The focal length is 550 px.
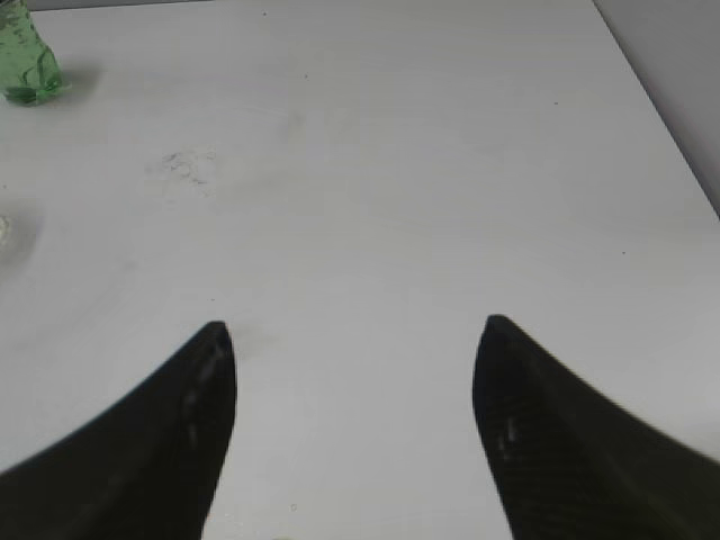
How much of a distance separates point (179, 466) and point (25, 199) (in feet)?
1.50

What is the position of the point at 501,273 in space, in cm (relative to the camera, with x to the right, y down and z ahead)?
(10.0, 1.8, 40.0)

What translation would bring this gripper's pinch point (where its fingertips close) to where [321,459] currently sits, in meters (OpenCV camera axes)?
(-0.023, 0.098, 0.204)

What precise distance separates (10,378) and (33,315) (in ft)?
0.15

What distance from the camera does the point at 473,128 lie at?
495 millimetres

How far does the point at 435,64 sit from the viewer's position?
1.811ft

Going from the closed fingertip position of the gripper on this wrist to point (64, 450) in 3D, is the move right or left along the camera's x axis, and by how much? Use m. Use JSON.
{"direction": "left", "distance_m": 0.037}

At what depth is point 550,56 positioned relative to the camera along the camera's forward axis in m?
0.55

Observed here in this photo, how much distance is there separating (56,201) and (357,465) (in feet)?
1.06

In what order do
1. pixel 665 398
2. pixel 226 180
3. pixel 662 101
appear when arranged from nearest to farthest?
1. pixel 665 398
2. pixel 226 180
3. pixel 662 101

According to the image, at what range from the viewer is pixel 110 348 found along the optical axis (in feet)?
1.22

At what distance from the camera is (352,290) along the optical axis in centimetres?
39.5

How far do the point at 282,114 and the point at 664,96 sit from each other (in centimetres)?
35.8

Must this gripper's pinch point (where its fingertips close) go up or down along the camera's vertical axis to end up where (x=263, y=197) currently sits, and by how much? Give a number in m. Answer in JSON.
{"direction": "up", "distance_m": 0.068}

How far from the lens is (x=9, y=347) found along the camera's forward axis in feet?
1.23

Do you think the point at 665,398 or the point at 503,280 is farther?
the point at 503,280

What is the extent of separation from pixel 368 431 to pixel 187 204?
0.24 m

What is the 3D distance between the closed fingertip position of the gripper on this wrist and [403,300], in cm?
26.9

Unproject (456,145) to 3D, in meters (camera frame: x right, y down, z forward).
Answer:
(0.082, -0.091, 0.483)

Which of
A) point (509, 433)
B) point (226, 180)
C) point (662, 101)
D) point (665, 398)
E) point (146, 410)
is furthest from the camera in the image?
point (662, 101)

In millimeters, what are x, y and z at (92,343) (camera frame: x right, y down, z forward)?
(-182, 63, 375)

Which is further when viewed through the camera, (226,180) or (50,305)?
(226,180)

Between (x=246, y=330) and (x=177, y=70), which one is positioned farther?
(x=177, y=70)

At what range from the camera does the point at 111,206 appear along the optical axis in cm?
45.0

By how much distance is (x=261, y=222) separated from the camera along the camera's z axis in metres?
0.44

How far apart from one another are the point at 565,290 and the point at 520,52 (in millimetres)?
284

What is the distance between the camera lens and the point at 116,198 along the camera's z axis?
0.46m
